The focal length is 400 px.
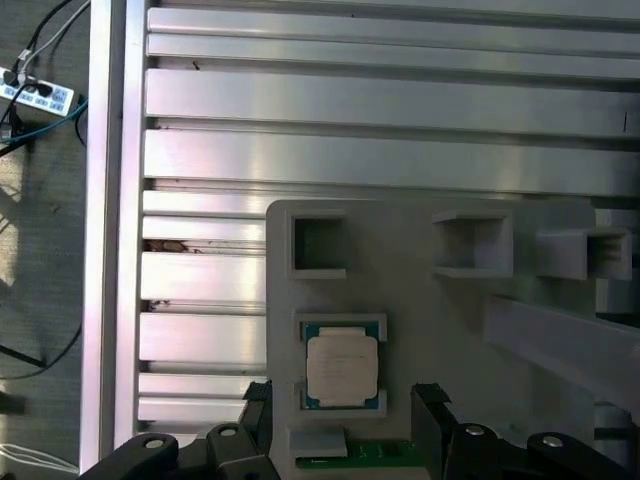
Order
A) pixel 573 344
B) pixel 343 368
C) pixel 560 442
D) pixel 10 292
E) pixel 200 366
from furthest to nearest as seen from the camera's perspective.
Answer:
pixel 10 292 → pixel 200 366 → pixel 343 368 → pixel 573 344 → pixel 560 442

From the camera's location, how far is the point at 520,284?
25.7 cm

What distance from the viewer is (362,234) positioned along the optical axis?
253mm

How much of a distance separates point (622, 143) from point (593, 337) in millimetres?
179

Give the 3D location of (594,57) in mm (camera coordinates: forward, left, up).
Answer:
(264, -185, 126)

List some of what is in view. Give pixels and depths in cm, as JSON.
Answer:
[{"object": "cpu", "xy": [341, 366], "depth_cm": 23.9}, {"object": "grey holder", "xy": [440, 310], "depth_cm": 25.5}]

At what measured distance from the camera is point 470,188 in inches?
10.30

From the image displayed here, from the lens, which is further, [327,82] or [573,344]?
[327,82]

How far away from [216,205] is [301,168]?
0.198 ft

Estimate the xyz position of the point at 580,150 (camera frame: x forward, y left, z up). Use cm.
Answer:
(26.3, -17.6, 6.4)

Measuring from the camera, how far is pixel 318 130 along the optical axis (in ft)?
0.85

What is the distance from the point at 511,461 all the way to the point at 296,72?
0.24 metres

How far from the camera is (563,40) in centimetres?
26.2

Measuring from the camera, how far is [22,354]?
1.04 m

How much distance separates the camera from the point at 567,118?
0.862 feet

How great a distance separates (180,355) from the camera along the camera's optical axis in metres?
0.26

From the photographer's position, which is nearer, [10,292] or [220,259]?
[220,259]

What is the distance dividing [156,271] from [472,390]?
22.0 centimetres
